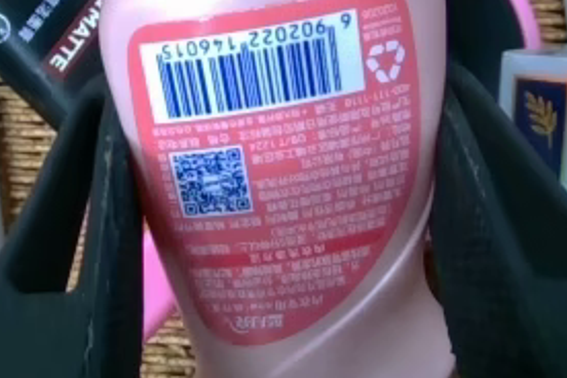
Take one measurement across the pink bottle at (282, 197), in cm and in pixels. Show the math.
True span ≈ 4.4 cm
Opposite edges: (147, 209), (429, 186)
Span in the image = sqrt((429 - 147)^2 + (209 - 186)^2) = 283 px
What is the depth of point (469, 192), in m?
0.090
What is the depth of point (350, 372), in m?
0.109
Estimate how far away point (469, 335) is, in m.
0.091
